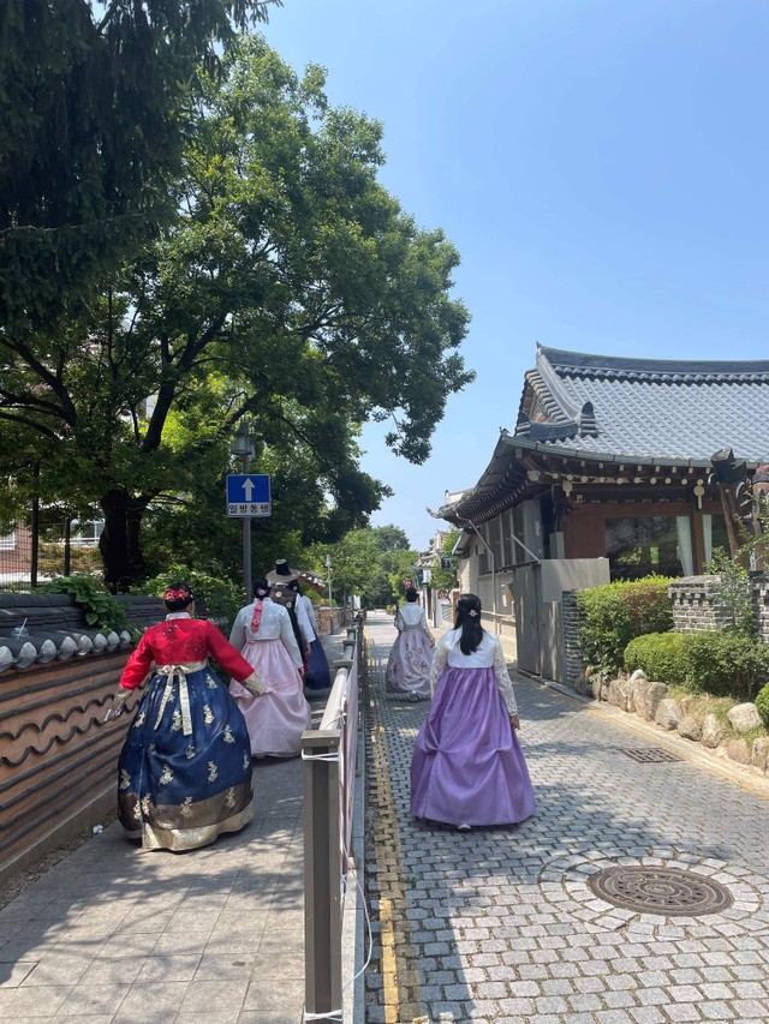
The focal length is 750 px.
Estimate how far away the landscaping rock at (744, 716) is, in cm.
756.6
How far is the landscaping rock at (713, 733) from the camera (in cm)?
800.8
